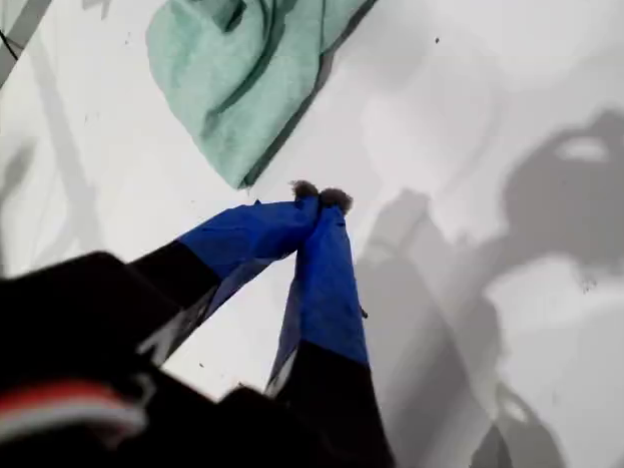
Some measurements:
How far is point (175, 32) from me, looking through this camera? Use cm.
34.7 cm
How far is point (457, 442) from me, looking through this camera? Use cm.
23.4 cm
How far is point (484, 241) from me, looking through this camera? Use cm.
24.0 cm
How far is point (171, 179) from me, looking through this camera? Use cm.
36.9 cm
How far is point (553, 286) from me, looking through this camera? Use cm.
22.2 cm
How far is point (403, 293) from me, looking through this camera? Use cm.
25.9 cm
